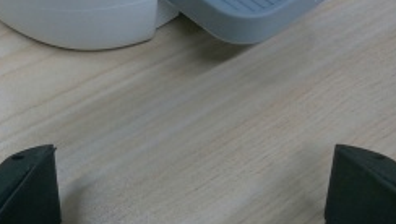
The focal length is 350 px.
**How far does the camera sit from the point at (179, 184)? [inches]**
4.6 inches

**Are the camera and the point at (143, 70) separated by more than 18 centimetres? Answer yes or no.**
No

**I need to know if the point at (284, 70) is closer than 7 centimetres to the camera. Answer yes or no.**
No

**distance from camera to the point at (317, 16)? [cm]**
17.2 centimetres

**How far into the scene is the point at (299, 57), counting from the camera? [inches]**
6.0 inches

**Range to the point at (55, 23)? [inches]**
5.2 inches

